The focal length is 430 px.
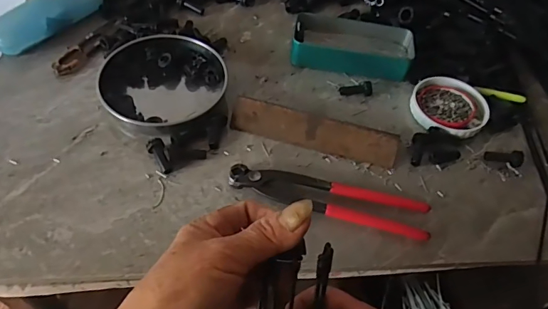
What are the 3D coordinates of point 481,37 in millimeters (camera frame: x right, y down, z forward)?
(291, -164, 607)

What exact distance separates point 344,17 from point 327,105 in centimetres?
15.5

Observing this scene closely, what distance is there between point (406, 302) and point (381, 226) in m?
0.87

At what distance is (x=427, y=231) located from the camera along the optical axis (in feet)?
1.37

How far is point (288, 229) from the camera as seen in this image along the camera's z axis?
0.833 ft

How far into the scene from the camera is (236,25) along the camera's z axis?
60.7 centimetres

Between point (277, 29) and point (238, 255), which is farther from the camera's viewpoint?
point (277, 29)

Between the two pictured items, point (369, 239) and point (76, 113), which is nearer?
point (369, 239)

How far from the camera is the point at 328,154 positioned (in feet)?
1.56

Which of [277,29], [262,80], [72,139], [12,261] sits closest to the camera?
[12,261]

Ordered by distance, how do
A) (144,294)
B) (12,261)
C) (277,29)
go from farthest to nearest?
(277,29) > (12,261) > (144,294)

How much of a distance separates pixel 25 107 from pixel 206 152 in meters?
0.21

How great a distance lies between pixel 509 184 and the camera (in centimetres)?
47.3

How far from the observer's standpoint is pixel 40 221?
0.40 metres

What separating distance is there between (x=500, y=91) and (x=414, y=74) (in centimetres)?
10.9

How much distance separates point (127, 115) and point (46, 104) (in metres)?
0.10

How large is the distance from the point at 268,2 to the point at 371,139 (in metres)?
0.31

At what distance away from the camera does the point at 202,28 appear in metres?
0.60

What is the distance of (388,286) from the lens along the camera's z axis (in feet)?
3.91

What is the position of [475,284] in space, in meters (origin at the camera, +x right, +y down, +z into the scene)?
(0.470, 0.303, 1.009)

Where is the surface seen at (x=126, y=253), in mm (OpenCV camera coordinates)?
(-132, 88, 386)

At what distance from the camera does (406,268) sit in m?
0.41

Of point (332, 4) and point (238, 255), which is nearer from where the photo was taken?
point (238, 255)
